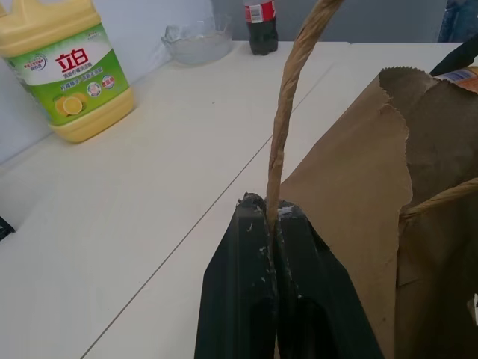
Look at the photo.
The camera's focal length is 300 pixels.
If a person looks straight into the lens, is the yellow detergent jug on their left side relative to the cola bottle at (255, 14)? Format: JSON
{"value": "no"}

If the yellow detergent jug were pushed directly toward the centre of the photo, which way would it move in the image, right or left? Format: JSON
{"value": "right"}

